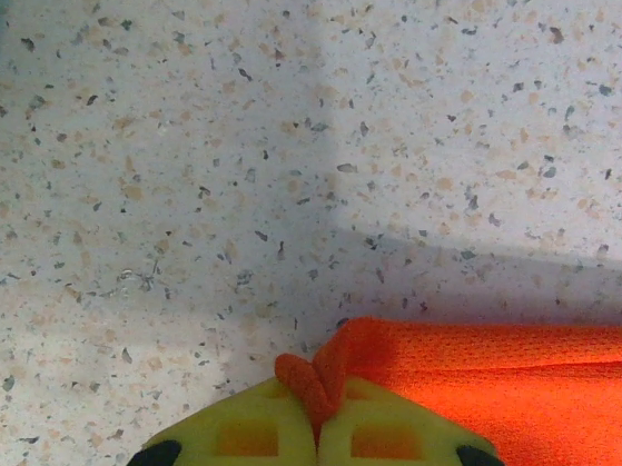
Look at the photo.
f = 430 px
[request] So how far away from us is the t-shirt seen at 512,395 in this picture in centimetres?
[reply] It's roughly 10.3 cm from the lens.
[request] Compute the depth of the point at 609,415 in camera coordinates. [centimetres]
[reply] That's 10.3 cm.
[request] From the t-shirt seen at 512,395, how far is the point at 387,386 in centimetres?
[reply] Around 3.0 cm, point to point.
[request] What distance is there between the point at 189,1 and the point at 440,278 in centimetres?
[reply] Roughly 9.5 cm in a straight line.
